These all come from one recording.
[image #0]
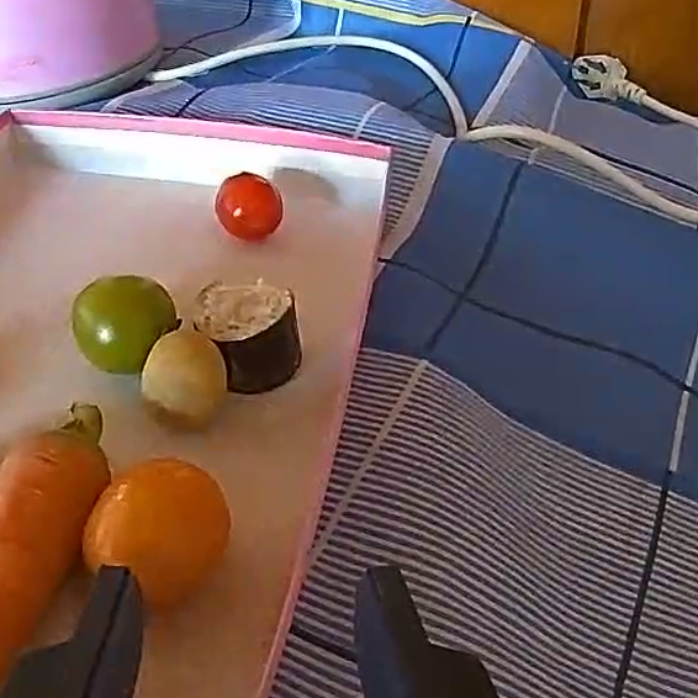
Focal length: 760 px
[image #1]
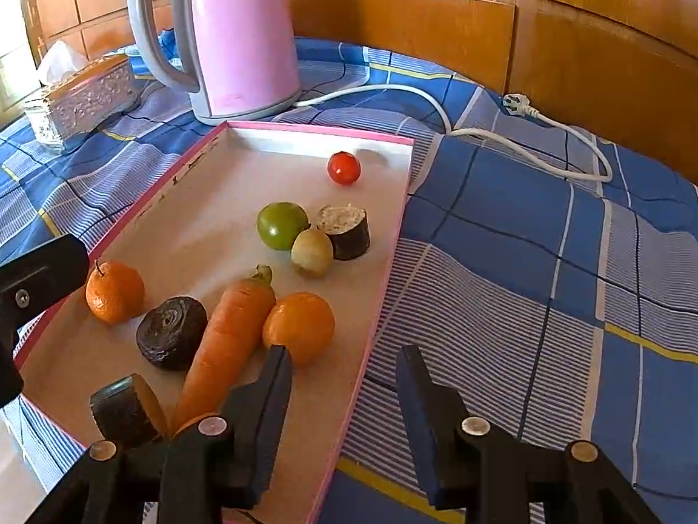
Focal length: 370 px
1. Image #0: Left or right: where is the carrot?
left
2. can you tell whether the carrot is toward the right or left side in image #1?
left
